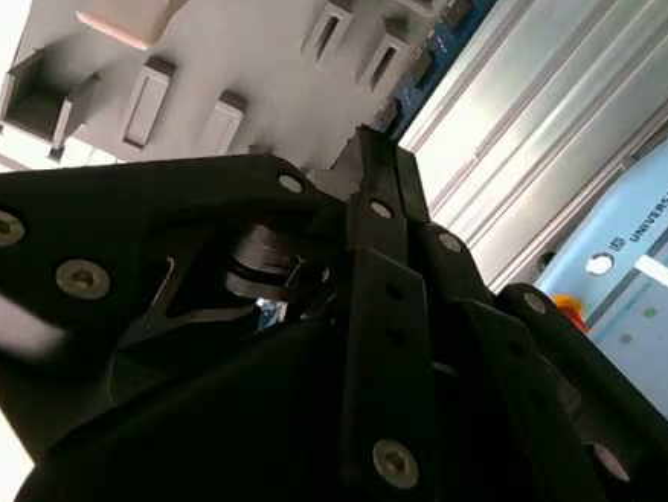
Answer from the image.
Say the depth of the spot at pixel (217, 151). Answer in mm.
The estimated depth of the spot at pixel (217, 151) from the camera is 377 mm.
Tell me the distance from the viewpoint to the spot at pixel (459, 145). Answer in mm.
The spot at pixel (459, 145) has a depth from the camera of 390 mm.
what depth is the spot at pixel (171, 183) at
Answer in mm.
The spot at pixel (171, 183) sits 99 mm from the camera.
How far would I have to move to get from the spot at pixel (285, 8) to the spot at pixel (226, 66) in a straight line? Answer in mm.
The distance of the spot at pixel (285, 8) from the spot at pixel (226, 66) is about 50 mm.
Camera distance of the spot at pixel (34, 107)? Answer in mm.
The camera depth at the spot at pixel (34, 107) is 356 mm.
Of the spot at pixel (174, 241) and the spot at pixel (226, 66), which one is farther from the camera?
For the spot at pixel (226, 66) versus the spot at pixel (174, 241), the deeper object is the spot at pixel (226, 66).
